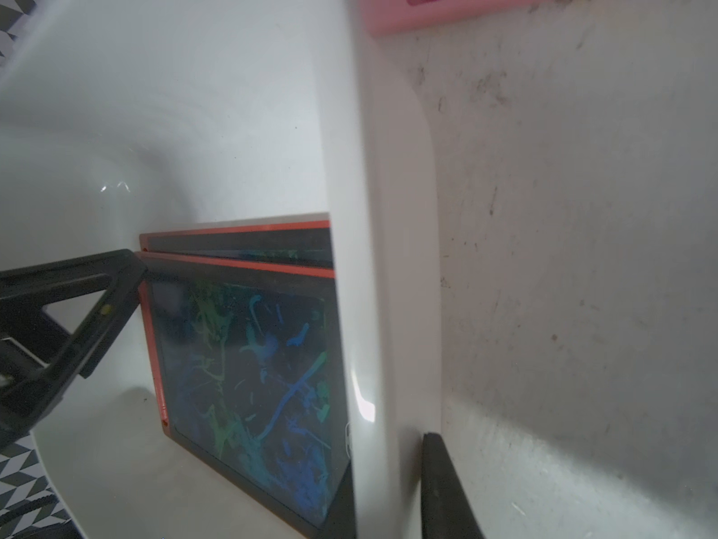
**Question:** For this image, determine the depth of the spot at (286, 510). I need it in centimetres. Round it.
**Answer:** About 7cm from the camera.

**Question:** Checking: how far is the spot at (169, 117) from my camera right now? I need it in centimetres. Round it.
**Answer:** Looks like 14cm.

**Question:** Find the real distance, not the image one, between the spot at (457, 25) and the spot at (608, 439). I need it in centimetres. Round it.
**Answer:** Around 14cm, point to point.

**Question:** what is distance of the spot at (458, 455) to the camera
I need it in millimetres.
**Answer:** About 123mm.

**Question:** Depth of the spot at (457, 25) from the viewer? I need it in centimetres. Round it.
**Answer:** Approximately 10cm.

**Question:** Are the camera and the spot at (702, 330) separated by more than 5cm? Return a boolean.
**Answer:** true

